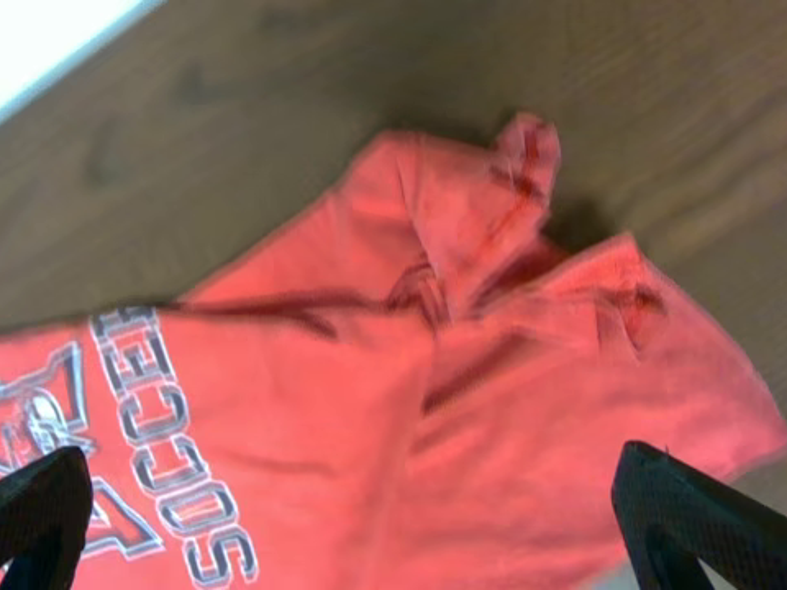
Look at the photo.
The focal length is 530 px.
Operator: Work out how far the gripper fingertips are from the red cloth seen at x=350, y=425. Reply in plain English.
Robot: Estimated at 0.244 metres.
